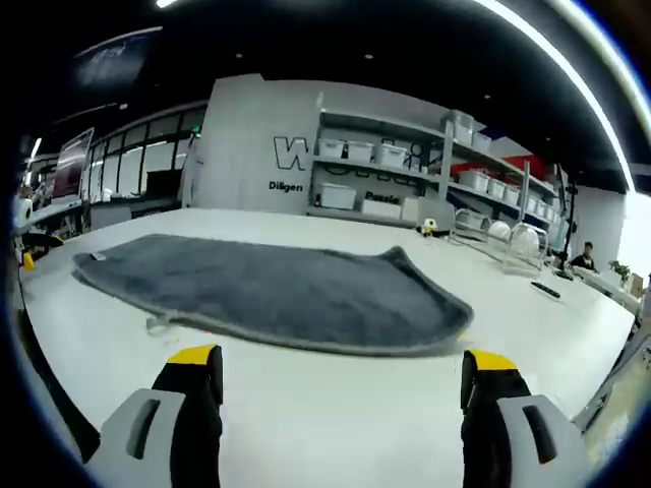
**What is the Euclidean distance between the surface at 360,203 and the surface at 218,93?
(A) 2.72 m
(B) 0.89 m
(C) 1.56 m
(D) 0.51 m**
(A)

**Please verify whether the lens is less than 1 m from the surface at 218,93.
(A) No
(B) Yes**
(A)

**In this picture, how far from the camera is the surface at 270,80?
(A) 10.55 m
(B) 4.86 m
(C) 2.24 m
(D) 1.03 m**
(C)

